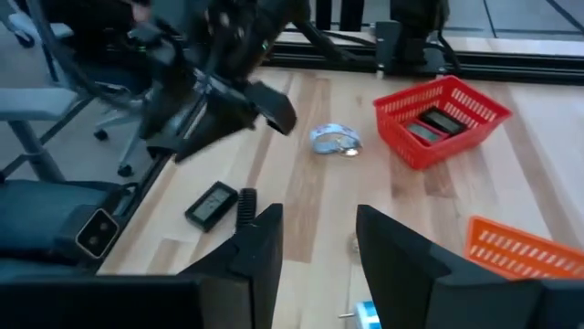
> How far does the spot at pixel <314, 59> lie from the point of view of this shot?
Estimated at 59.2 cm.
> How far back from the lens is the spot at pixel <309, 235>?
The camera is 34.7 cm from the spot at pixel <309, 235>.
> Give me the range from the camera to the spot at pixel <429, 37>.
Looks like 54.8 cm.
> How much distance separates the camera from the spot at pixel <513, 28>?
About 262.0 cm from the camera.
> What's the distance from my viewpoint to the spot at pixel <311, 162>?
42.6 cm, roughly.
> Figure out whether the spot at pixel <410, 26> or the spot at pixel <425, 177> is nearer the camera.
The spot at pixel <425, 177> is nearer.
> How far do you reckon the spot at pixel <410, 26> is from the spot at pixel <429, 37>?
6.0 cm or so.
